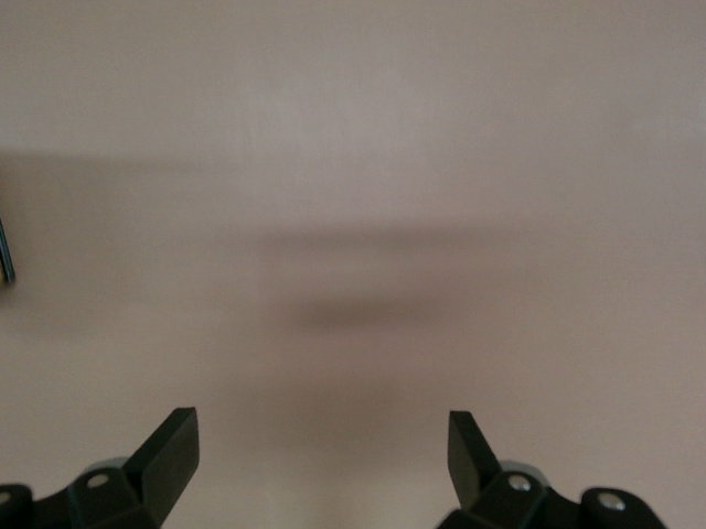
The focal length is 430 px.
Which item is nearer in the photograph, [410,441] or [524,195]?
[524,195]

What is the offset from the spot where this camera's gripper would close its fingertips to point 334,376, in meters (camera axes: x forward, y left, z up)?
(0.391, 0.017, -0.083)

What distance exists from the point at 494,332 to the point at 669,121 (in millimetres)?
322

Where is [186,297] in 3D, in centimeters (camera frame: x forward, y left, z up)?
(52.6, 20.9, -3.8)

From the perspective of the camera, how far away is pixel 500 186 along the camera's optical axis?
50.8cm

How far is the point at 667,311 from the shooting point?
549mm

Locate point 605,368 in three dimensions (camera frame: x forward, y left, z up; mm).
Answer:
(565, -332, -137)

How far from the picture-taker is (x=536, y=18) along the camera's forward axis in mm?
469

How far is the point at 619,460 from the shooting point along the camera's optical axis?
0.596 m

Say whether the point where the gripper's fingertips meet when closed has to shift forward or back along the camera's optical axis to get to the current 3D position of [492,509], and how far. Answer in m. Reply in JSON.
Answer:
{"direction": "back", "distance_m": 0.068}

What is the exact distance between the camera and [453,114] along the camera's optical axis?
0.488m

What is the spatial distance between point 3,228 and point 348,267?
0.411 meters

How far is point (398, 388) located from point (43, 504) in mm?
489

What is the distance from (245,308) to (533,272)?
36.2 centimetres

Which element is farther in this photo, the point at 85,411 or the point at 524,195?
the point at 85,411

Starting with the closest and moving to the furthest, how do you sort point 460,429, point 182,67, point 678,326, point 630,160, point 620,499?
1. point 620,499
2. point 460,429
3. point 182,67
4. point 630,160
5. point 678,326

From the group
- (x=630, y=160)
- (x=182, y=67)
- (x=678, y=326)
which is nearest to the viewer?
(x=182, y=67)

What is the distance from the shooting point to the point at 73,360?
540 millimetres

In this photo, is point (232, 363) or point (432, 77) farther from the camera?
point (232, 363)

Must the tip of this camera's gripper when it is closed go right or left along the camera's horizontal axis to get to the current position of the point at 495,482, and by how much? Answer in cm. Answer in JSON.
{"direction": "right", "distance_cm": 4.6}

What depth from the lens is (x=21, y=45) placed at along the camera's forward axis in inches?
18.09

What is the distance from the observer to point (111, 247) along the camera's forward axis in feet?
1.674

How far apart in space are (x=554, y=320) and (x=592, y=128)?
0.238 metres

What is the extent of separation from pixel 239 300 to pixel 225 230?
8.7 cm

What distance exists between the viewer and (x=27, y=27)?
1.495 ft

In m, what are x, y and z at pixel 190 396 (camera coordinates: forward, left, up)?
(0.555, 0.216, -0.170)

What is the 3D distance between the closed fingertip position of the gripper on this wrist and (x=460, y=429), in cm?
5.4
